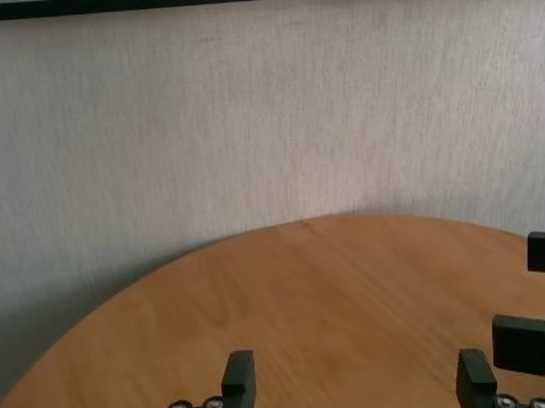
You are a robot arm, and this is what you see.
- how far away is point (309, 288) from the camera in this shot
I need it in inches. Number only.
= 19.0
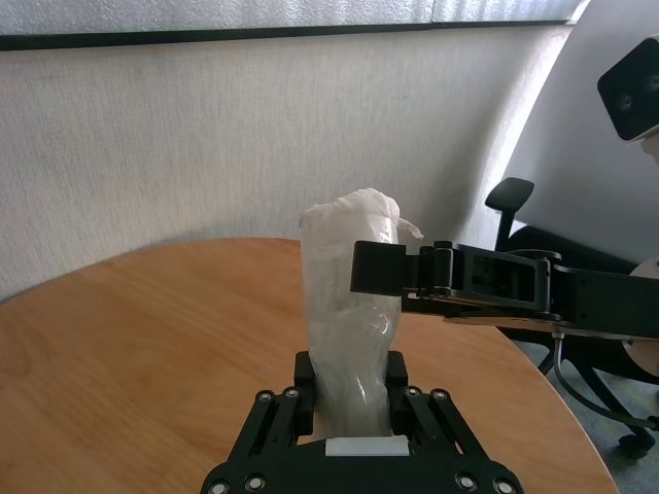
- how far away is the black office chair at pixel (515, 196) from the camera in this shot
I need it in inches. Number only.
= 41.1
